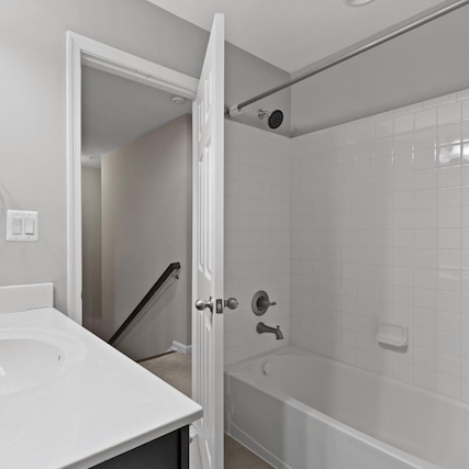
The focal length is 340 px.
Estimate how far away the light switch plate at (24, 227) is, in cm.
129.8
